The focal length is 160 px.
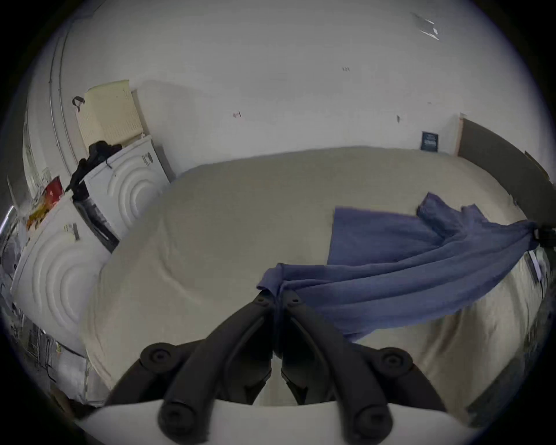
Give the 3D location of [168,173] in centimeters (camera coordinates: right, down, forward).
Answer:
(-87.2, -39.4, 107.2)

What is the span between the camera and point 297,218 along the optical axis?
0.41m

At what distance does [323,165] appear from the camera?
2.129ft

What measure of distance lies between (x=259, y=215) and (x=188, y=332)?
0.33 m

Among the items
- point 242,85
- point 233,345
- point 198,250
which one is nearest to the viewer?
point 233,345

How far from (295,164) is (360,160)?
296 millimetres

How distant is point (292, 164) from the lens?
704 millimetres

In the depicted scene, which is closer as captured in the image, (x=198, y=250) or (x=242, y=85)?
(x=198, y=250)

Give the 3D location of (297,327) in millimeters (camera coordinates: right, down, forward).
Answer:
(10, 52, 70)

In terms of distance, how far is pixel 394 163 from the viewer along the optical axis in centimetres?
59.5

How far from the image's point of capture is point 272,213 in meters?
0.44

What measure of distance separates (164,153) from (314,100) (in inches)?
42.63

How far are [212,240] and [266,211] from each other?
0.17 meters

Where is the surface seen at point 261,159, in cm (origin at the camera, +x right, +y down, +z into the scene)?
(-8.9, -34.2, 84.0)

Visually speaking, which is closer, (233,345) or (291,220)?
(233,345)

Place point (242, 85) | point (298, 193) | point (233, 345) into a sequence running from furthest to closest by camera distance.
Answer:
point (242, 85), point (298, 193), point (233, 345)

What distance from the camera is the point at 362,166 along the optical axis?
1.958 ft

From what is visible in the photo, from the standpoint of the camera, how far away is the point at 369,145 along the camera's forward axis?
84.1 cm

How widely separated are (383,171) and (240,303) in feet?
2.14

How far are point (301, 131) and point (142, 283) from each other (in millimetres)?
1003

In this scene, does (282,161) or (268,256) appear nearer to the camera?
(268,256)

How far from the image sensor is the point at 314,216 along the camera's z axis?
15.92 inches

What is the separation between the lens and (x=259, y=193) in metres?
0.54
